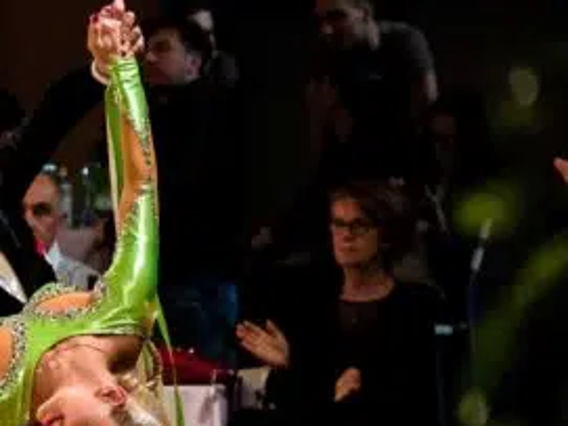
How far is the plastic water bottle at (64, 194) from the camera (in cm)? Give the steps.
Endpoints: (64, 166), (70, 224)
Physical size ≈ 17.7 cm
Size in the image = sqrt((70 - 64)^2 + (224 - 166)^2) = 58 px
Focal length ≈ 4150 px
Depth = focal length * physical size / size in the image = 4150 * 17.7 / 58 = 1266.5 cm
